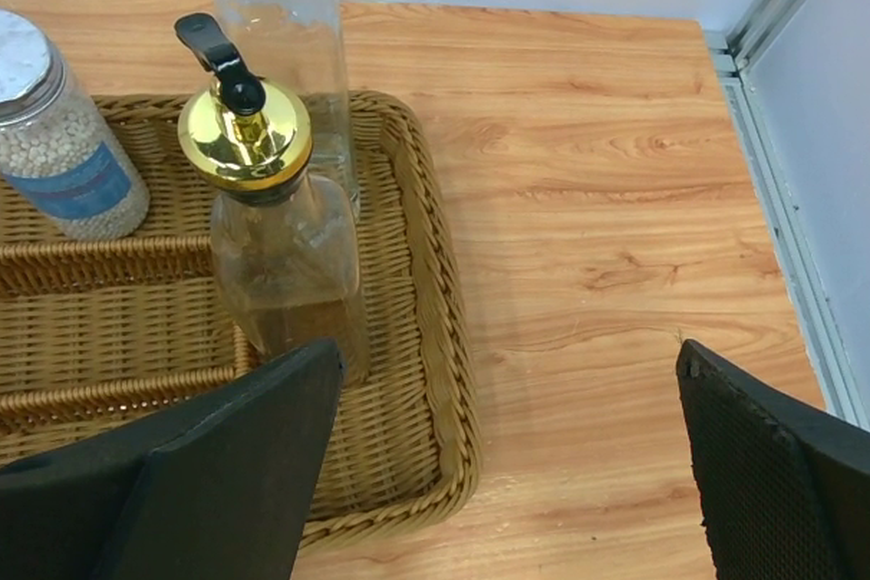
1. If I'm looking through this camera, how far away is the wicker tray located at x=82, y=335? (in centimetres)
38.4 cm
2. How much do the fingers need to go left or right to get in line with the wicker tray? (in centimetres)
left 27.3 cm
